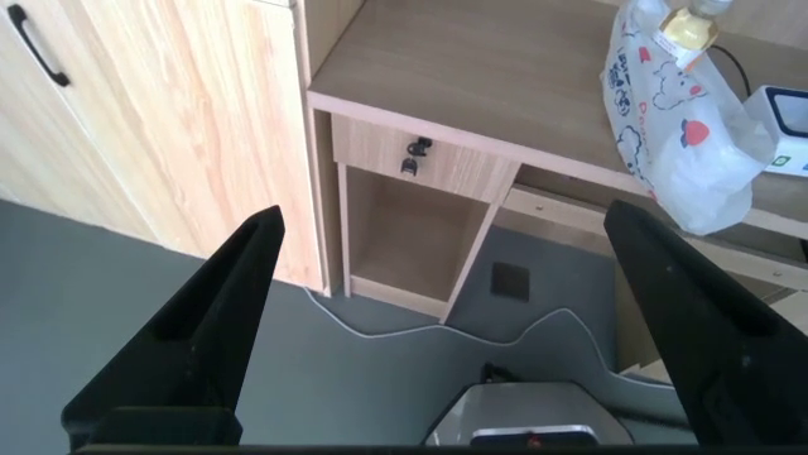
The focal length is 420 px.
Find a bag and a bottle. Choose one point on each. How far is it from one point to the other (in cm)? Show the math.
Bag: at (695, 145), depth ≈ 42.6 cm
Bottle: at (686, 36), depth ≈ 47.1 cm
Gap in the image plane ≈ 13.9 cm
Depth gap = 47.1 − 42.6 = 4.5 cm
Straight-line distance = √(gap in the image plane² + depth gap²) = √(13.9² + 4.5²) = 14.6 cm
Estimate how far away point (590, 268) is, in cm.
123.3
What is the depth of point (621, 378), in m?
1.057
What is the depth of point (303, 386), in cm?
97.6
